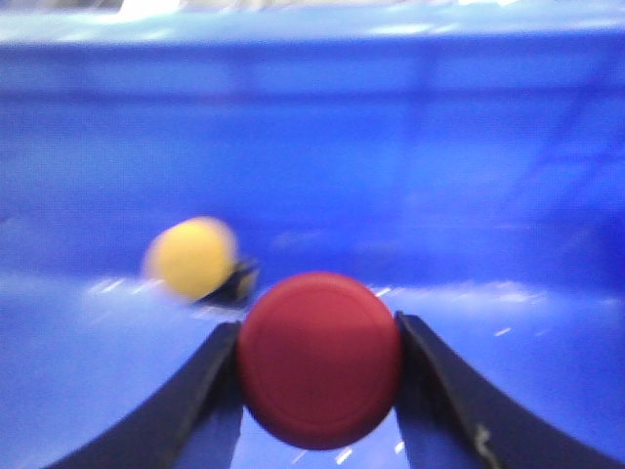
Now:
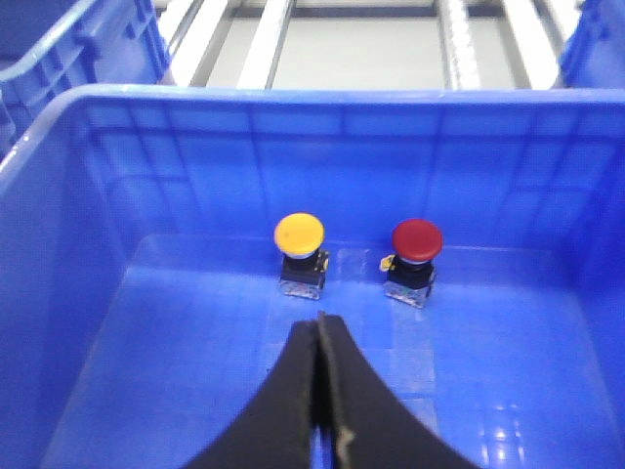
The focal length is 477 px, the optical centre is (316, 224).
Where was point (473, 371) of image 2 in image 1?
hidden
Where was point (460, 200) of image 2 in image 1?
[459, 175]
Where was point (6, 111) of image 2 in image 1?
out of view
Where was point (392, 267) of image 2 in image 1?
hidden
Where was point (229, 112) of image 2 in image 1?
[27, 61]
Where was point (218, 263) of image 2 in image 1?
[106, 262]
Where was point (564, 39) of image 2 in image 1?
out of view
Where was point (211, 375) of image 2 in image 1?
hidden
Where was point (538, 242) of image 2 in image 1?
[572, 219]
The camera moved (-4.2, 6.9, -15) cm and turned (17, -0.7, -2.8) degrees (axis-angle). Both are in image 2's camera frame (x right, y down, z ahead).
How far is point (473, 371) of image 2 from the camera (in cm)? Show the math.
Match in image 1: hidden, so can't triangulate
Estimated depth ≈ 35.3 cm
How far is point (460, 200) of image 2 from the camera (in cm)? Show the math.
Match in image 1: (459, 175)
Lens distortion: small
Without the rotation = (459, 175) rotated by (-17, 0.7, 2.8) degrees = (467, 325)
Parallax in y = 325 - 200 = 125 px
Pixels from centre = 325 - 224 = 101 px
Depth = (focal length * move down - pixels from centre * move ahead) / parallax = (477 * 6.9 - 101 * (-15)) / 125 = (3291.3 - (-1515)) / 125 = 4806.3 / 125 = 38.5 cm
